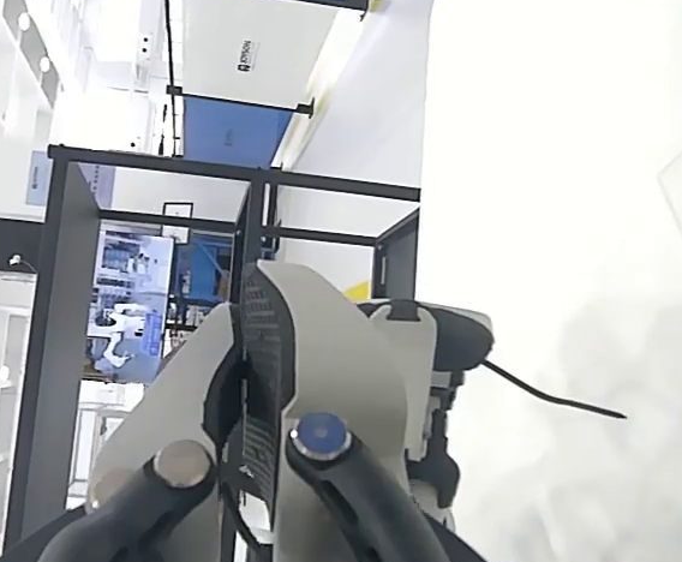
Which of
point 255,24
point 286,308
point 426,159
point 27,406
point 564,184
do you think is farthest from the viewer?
point 255,24

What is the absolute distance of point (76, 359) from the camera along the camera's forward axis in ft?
3.398

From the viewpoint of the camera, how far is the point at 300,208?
14.658 ft

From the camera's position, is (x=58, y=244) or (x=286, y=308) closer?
(x=286, y=308)

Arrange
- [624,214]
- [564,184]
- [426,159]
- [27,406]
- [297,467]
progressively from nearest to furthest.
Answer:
[297,467]
[624,214]
[564,184]
[426,159]
[27,406]

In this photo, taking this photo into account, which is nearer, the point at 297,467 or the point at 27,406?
the point at 297,467

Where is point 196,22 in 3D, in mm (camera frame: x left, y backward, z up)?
(1069, -4113, 1848)

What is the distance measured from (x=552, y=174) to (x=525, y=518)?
22.9 cm

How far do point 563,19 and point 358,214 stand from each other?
287.3 cm

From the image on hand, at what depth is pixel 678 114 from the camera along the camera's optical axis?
1.010 feet

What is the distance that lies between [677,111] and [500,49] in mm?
230

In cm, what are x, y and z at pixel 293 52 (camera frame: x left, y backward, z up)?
(38.0, -449.2, 172.5)

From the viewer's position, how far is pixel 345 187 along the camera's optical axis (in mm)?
1133

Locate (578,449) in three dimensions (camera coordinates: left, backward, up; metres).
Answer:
(-0.136, -0.350, -0.103)

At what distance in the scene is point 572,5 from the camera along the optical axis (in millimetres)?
409

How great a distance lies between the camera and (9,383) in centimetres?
532.5

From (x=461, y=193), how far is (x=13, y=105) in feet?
18.724

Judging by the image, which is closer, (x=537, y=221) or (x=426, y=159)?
(x=537, y=221)

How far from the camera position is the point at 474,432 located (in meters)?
0.466

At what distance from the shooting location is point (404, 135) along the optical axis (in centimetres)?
289.8

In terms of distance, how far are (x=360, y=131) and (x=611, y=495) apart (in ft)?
11.490

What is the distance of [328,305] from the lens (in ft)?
0.334

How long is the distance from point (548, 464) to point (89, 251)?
958 mm
